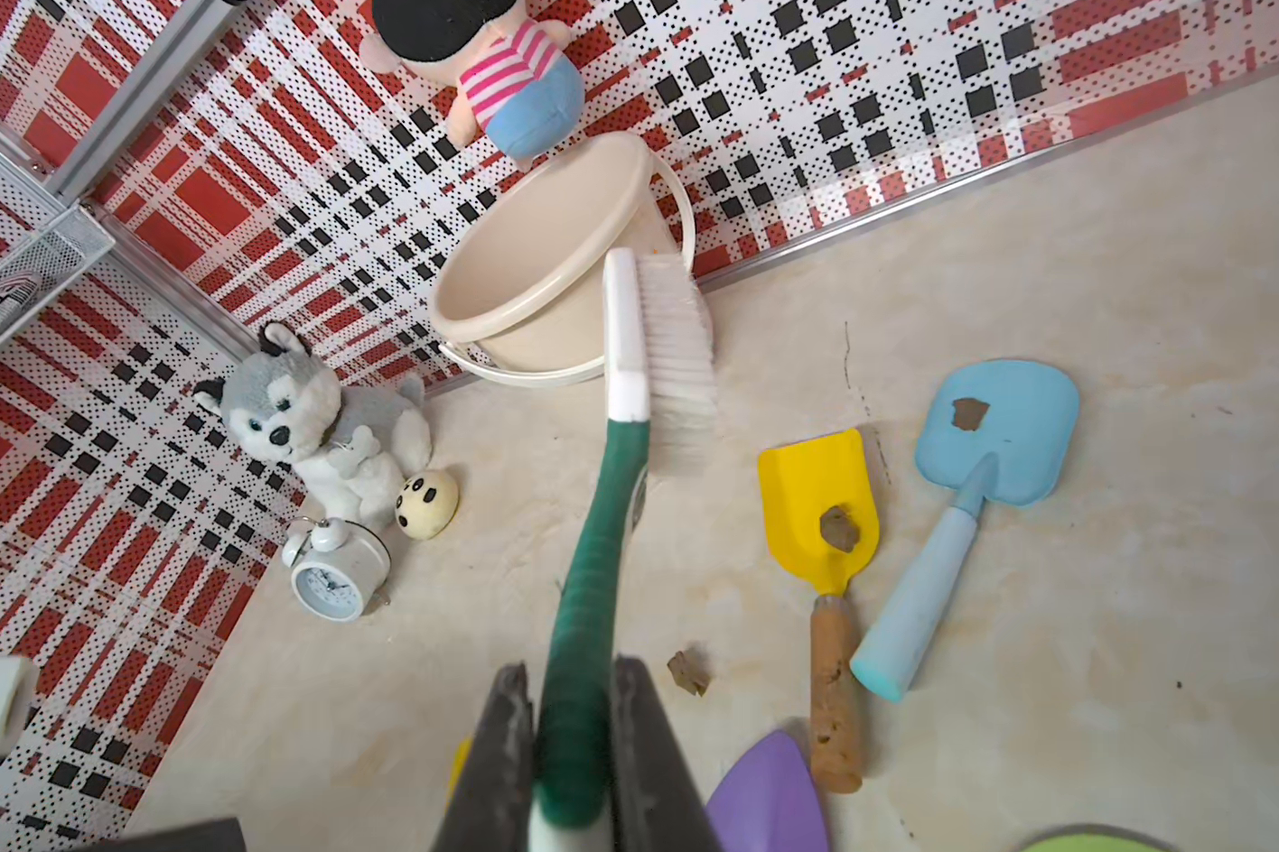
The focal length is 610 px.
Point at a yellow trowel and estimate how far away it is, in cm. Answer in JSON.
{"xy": [822, 517], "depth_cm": 37.5}
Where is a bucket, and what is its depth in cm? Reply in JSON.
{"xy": [515, 302], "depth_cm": 41.1}
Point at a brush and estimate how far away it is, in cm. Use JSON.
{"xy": [659, 378], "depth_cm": 16.2}
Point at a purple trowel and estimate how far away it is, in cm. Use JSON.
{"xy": [761, 810], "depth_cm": 29.8}
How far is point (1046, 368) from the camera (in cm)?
34.7
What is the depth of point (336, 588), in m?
0.58
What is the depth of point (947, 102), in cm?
51.1
